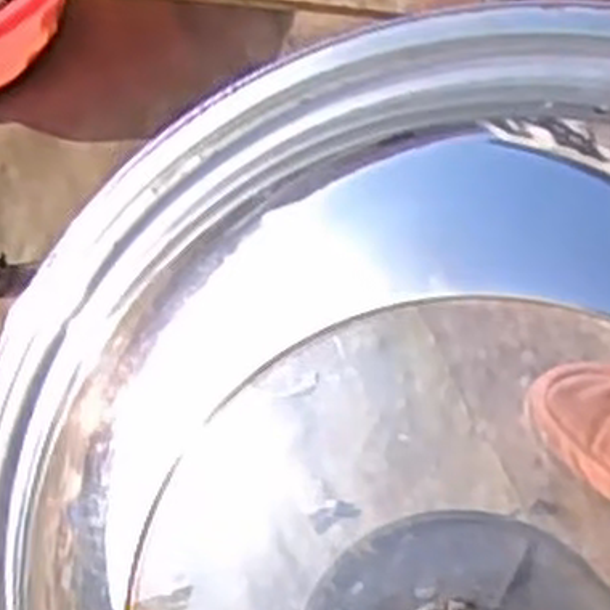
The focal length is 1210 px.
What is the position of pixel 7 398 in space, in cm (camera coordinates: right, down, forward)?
(-7.9, 2.5, 32.3)

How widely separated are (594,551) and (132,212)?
1.640 feet

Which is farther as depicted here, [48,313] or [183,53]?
[183,53]

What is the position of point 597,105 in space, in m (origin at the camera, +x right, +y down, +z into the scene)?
(0.066, -0.045, 0.278)

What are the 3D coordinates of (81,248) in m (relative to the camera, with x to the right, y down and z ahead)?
(-0.057, -0.014, 0.316)

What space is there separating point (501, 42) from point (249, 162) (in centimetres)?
6.6

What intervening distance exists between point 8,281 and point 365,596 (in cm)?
67.6

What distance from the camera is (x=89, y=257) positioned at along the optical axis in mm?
317

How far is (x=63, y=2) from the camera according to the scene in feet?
3.139

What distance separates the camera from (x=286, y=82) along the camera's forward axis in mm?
299

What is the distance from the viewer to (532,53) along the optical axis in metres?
0.284

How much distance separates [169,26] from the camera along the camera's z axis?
96.5 cm

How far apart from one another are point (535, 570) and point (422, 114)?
11.2cm

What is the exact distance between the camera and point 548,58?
0.929 ft

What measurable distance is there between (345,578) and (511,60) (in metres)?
0.125

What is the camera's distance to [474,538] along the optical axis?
24.0 centimetres

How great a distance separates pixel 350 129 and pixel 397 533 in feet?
0.339

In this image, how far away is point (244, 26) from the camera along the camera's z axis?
0.974m

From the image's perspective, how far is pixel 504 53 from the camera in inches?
11.27
